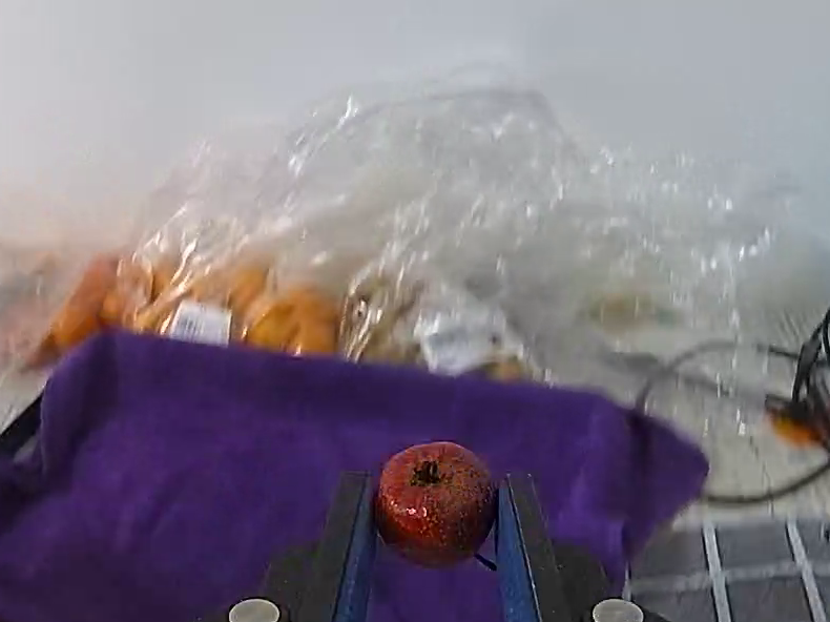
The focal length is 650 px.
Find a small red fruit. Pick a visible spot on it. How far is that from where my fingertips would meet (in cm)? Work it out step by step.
Where the fingertips would meet: pixel (439, 508), depth ≈ 12.9 cm
Small red fruit: pixel (436, 501), depth ≈ 10.8 cm
Forward = object depth - fingertip depth = 10.8 - 12.9 = -2.1 cm
Right of the fingertips ≈ -0.1 cm
Down from the fingertips ≈ -0.7 cm
Straight-line distance = √(forward² + right² + down²) = √((-2.1)² + (-0.1)² + (-0.7)²) = 2.2 cm
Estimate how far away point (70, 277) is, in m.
0.444
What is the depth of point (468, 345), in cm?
36.8
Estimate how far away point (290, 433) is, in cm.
35.5
